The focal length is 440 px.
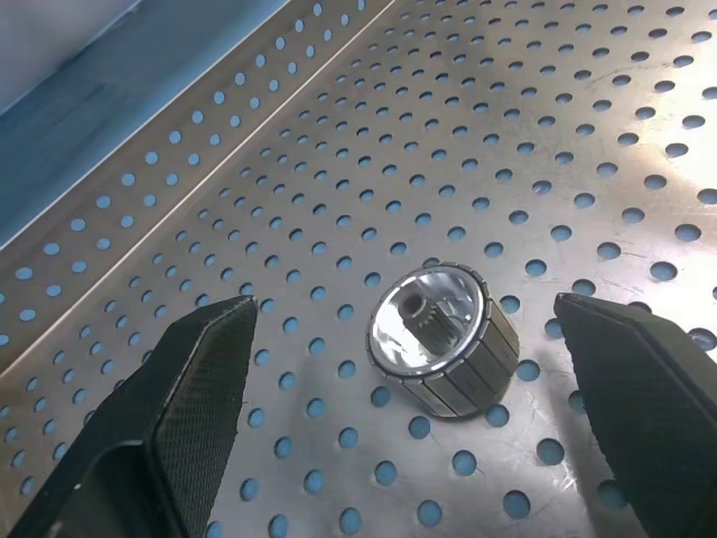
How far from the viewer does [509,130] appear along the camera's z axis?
0.567ft

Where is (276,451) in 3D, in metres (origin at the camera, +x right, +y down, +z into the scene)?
(-0.024, 0.054, 0.132)

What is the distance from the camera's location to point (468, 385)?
0.111 meters

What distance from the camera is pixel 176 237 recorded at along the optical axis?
0.209 metres

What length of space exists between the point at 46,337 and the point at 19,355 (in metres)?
0.014

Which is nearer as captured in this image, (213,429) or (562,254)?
(213,429)

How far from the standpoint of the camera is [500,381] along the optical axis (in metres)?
0.116

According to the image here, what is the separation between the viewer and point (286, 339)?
15.4cm

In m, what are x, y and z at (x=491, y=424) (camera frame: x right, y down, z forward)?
(0.036, 0.040, 0.115)

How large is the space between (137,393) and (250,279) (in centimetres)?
11.4

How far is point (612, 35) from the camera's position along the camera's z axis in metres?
0.184

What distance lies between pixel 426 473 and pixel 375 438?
17 mm

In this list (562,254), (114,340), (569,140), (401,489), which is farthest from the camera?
(114,340)

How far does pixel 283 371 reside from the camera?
147 mm

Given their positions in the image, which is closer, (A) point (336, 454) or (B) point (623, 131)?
(A) point (336, 454)

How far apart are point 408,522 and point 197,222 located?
160mm

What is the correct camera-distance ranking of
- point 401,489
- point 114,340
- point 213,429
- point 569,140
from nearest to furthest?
1. point 213,429
2. point 401,489
3. point 569,140
4. point 114,340

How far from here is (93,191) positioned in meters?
0.198

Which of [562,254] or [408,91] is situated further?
[408,91]

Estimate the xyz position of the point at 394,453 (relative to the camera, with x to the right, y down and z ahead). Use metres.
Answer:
(0.011, 0.049, 0.120)

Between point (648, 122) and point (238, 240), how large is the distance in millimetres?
165

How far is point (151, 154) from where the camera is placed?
207 millimetres

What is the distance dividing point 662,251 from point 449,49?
0.148 metres
